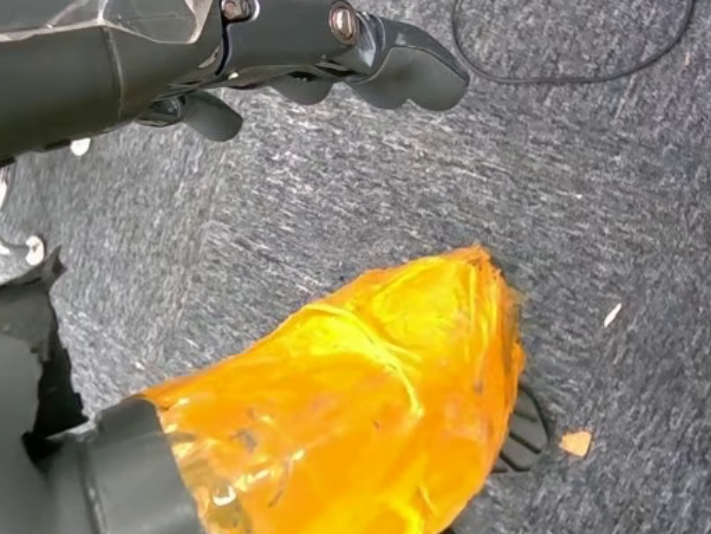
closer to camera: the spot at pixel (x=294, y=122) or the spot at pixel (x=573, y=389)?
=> The spot at pixel (x=573, y=389)
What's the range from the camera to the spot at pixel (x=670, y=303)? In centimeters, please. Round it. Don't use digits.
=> Forty-nine centimetres
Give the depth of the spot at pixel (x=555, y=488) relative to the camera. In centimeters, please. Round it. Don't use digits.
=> Fifty-four centimetres
